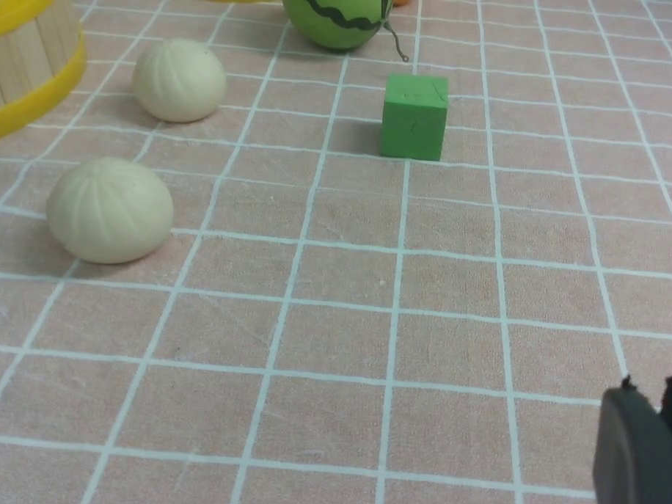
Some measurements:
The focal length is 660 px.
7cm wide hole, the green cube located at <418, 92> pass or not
yes
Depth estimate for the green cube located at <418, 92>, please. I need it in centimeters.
37.1cm
